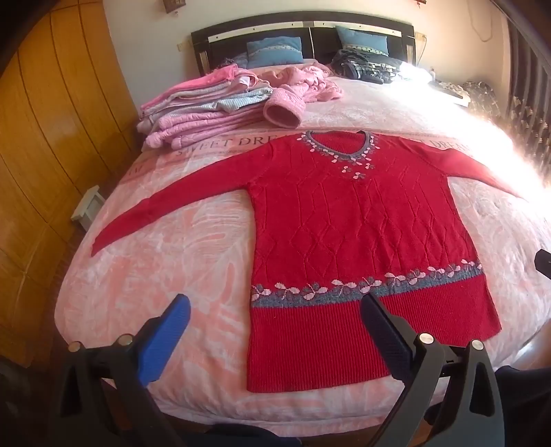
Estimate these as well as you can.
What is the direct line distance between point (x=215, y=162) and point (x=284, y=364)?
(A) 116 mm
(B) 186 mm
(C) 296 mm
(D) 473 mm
D
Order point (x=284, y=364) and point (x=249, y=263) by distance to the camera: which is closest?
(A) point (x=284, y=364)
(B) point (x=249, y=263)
A
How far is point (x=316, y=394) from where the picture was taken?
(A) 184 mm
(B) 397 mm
A
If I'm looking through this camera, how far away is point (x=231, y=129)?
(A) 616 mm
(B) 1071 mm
A
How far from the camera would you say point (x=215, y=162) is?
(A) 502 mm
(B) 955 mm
A
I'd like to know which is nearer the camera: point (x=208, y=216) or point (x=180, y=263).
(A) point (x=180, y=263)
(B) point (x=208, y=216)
A
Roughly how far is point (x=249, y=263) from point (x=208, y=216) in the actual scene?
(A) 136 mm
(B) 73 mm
A
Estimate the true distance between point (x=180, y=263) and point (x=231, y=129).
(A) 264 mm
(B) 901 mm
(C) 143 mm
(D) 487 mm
D
